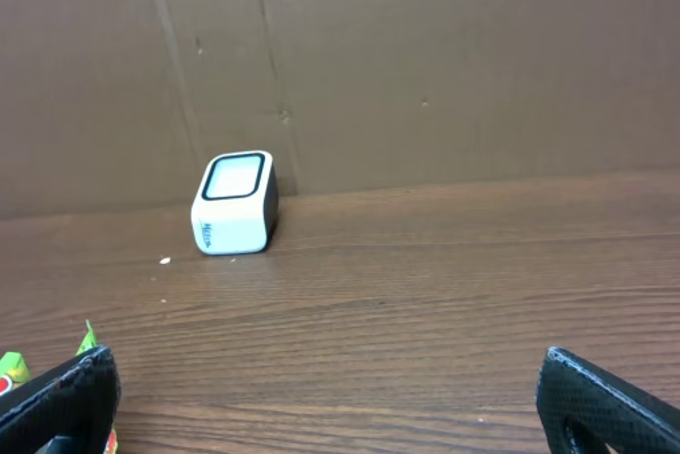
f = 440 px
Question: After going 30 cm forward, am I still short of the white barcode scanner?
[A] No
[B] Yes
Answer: [B] Yes

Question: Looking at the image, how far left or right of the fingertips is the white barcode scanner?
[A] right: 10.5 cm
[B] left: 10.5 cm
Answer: [B] left: 10.5 cm

